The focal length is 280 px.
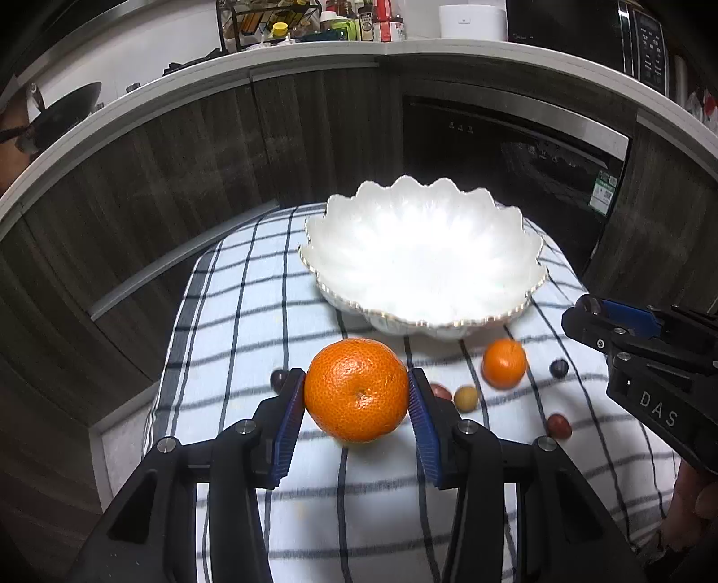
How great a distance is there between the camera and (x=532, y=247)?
0.275 metres

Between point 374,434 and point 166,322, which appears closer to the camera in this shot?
point 374,434

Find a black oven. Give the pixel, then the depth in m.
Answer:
(516, 148), 0.451 m

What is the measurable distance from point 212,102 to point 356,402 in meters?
0.621

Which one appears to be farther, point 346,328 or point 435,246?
point 435,246

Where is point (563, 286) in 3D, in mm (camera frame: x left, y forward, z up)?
(-284, 297, 26)

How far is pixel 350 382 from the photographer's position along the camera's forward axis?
0.327 feet

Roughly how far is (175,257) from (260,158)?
312 mm

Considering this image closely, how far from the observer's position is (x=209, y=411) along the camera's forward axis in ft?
0.764

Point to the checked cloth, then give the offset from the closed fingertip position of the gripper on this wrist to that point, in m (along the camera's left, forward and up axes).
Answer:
(251, 314), offset (0.124, 0.187, 0.024)

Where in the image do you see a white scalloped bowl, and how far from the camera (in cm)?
(314, 233), 32.8 cm

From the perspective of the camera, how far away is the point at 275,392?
0.778 feet

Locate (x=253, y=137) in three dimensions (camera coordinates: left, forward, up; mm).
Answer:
(229, 509, 380)

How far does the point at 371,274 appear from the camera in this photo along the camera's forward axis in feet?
1.120

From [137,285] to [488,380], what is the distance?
2.374 feet

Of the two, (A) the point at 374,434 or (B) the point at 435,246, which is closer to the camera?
(A) the point at 374,434

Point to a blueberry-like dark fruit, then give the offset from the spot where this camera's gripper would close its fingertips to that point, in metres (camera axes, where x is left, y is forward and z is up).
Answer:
[559,368], offset (-0.207, 0.087, -0.029)

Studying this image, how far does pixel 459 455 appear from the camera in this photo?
0.210ft

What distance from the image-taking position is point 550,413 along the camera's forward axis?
198mm

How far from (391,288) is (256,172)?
1.555ft

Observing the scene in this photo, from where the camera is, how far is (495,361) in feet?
0.719
